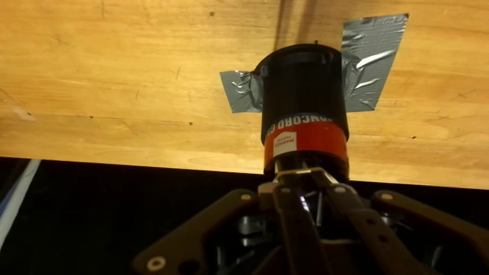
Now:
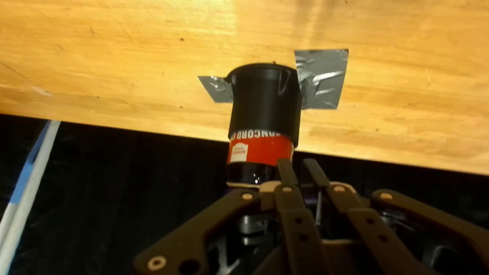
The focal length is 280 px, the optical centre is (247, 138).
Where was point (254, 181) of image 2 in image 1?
hidden
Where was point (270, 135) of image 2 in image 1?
[321, 119]
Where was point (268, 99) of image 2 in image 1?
[313, 83]
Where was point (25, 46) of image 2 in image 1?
[13, 41]
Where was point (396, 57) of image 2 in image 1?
[461, 21]
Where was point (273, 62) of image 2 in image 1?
[315, 41]
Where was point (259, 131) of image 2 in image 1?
[308, 116]
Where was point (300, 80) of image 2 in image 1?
[343, 65]
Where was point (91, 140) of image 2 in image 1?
[71, 189]
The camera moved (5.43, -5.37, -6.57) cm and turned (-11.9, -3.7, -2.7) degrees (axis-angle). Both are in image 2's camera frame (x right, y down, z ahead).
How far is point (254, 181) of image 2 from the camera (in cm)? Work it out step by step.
Same point in image 1: hidden, so can't triangulate
Depth ≈ 27.2 cm
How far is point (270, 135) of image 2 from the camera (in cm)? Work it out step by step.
Same point in image 1: (321, 119)
Lens distortion: small
Corrected for the turn = (321, 119) rotated by (11.9, 3.7, 2.7) degrees = (346, 62)
Disparity in x = 346 - 270 = 76 px
Pixels from centre = 346 - 247 = 99 px
Depth = (focal length · move right - pixels from centre · move ahead) / disparity = (280 · 5.43 - 99 · (-6.57)) / 76 = (1520.4 - (-650.43)) / 76 = 2170.83 / 76 = 28.6 cm
